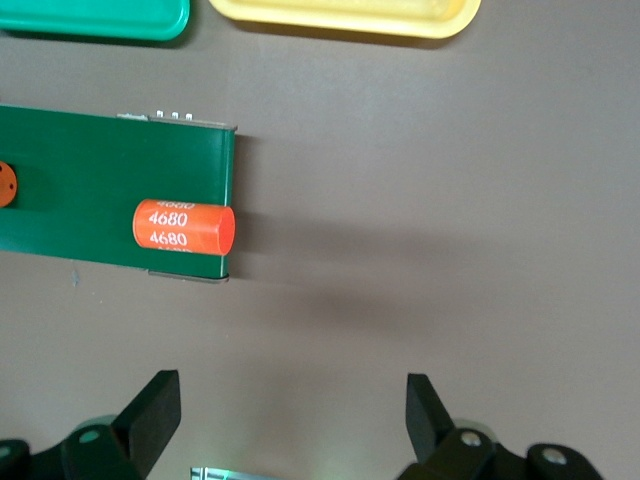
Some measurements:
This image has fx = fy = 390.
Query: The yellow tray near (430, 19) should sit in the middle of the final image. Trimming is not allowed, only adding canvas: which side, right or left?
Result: right
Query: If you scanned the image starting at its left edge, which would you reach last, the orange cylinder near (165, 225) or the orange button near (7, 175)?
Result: the orange cylinder
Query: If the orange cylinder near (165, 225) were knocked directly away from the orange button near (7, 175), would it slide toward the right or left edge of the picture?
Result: right
